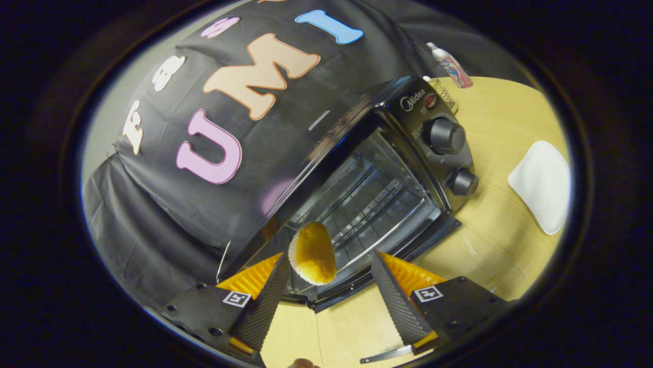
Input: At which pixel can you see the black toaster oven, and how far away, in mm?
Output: (408,110), 96 millimeters
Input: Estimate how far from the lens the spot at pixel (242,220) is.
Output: 695 millimeters
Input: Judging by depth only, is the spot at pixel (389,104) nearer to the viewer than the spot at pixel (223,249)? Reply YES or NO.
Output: YES
